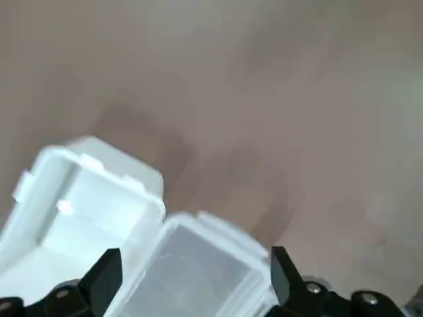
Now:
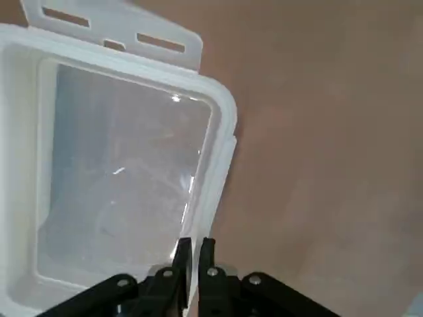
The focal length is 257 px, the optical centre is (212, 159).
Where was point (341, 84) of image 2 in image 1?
[318, 232]
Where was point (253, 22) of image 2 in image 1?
[278, 188]
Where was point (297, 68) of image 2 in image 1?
[295, 217]
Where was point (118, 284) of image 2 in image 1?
on the gripper
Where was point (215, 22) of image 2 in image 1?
[257, 183]
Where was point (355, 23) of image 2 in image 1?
[334, 203]
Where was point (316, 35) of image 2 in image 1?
[311, 204]
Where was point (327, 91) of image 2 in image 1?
[309, 234]
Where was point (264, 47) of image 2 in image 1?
[280, 202]
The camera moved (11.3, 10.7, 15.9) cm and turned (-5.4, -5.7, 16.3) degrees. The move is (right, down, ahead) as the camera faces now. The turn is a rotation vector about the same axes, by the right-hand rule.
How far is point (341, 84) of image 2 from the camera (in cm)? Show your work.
Same point in image 1: (318, 232)
Lens distortion: small
With the camera's turn undone = (318, 232) rotated by (5.4, 5.7, -16.3) degrees = (361, 173)
Shift in y = 173 − 84 = 89 px
Pixels from centre = 173 − 159 = 14 px
Depth = (focal length × move down − pixels from centre × move ahead) ÷ shift = (257 × 10.7 − 14 × 15.9) ÷ 89 = (2749.9 − 222.6) ÷ 89 = 2527.3 ÷ 89 = 28.4 cm
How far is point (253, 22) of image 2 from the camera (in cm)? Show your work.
Same point in image 1: (278, 188)
Lens distortion: small
With the camera's turn undone = (278, 188) rotated by (5.4, 5.7, -16.3) degrees = (308, 141)
Shift in y = 141 − 22 = 119 px
Pixels from centre = 141 − 159 = -18 px
Depth = (focal length × move down − pixels from centre × move ahead) ÷ shift = (257 × 10.7 − (-18) × 15.9) ÷ 119 = (2749.9 − (-286.2)) ÷ 119 = 3036.1 ÷ 119 = 25.5 cm
